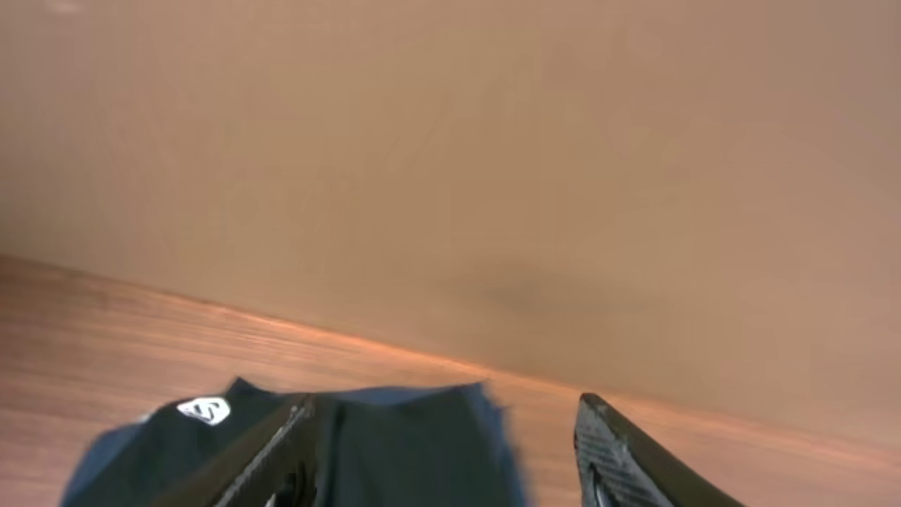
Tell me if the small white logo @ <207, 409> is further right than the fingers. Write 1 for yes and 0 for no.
0
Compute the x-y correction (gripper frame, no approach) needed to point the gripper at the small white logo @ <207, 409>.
left: 0.154 m and down: 0.142 m
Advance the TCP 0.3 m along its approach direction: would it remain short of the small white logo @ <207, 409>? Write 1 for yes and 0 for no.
0
